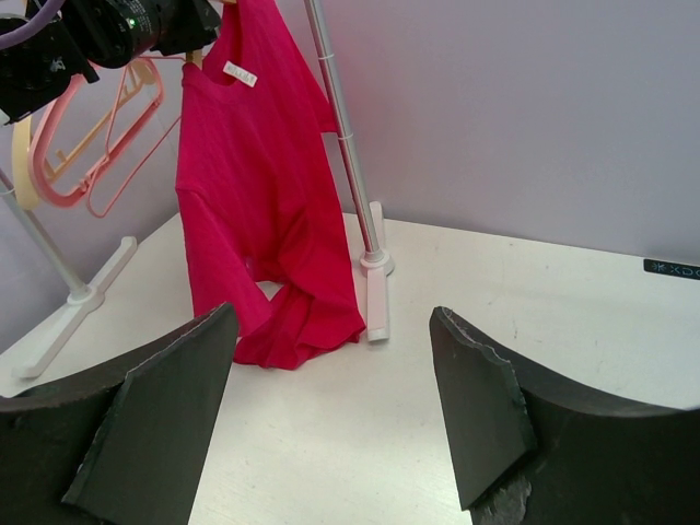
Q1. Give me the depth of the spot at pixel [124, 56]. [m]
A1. 0.353 metres

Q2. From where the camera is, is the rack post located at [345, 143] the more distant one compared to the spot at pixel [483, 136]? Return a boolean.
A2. false

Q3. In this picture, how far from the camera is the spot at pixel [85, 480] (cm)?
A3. 6.5 centimetres

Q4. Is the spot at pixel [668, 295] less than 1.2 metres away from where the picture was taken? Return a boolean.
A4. true

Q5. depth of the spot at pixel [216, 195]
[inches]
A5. 19.6 inches

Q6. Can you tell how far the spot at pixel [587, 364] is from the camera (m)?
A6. 0.567 metres

